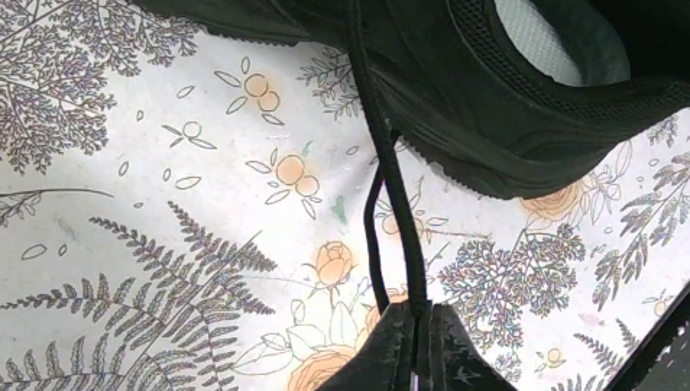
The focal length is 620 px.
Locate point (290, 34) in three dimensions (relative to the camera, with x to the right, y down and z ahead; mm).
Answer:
(-20, -63, 254)

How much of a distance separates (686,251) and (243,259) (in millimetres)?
243

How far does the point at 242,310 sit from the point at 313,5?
12.4 cm

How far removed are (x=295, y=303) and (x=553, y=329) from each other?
134mm

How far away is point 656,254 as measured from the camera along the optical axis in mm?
322

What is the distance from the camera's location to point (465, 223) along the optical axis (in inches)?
11.48

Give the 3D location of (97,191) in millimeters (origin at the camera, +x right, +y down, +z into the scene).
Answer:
(-92, -1, 251)

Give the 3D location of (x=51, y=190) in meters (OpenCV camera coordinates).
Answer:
(-0.107, -0.001, 0.247)

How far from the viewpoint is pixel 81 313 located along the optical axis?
9.80 inches

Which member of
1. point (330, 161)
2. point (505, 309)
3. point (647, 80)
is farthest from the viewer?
point (505, 309)

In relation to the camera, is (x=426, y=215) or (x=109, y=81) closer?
(x=109, y=81)

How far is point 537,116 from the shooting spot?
211mm

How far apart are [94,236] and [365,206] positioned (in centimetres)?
10.8

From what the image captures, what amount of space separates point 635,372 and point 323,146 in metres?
0.210

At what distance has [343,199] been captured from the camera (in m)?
0.277

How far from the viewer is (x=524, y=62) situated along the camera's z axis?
20.1 cm

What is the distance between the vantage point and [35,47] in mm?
247

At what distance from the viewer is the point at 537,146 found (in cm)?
23.2

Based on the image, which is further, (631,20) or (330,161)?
(330,161)

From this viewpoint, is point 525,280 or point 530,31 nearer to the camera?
point 530,31

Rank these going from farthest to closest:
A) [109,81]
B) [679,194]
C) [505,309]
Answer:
[679,194], [505,309], [109,81]

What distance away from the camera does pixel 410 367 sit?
3.88 inches

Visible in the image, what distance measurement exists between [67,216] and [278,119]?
8.8 centimetres
